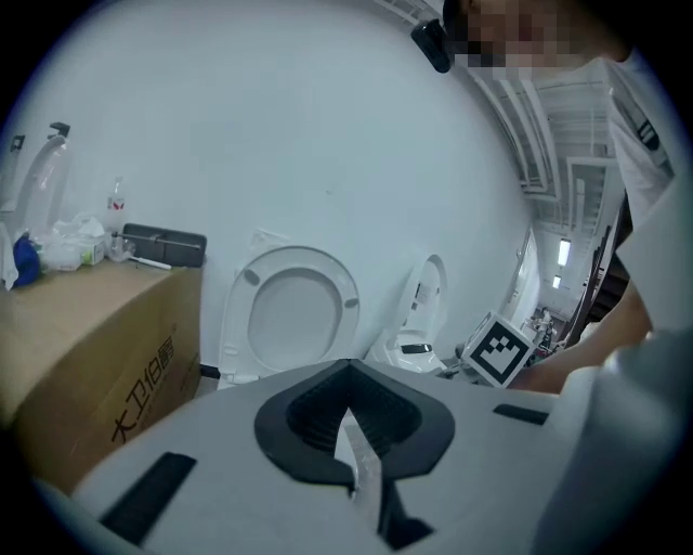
Query: Which is farther away in this picture, pixel [450, 270] or pixel [317, 224]?
Result: My answer is pixel [450, 270].
Query: Which is farther away in this picture, pixel [465, 253] or pixel [310, 362]?
Result: My answer is pixel [465, 253].
Query: Which is farther away in this picture, pixel [447, 210] or pixel [239, 279]?
Result: My answer is pixel [447, 210].
Query: How much distance lies between pixel [233, 232] and pixel [465, 253], point to point?
Result: Roughly 144.5 cm.
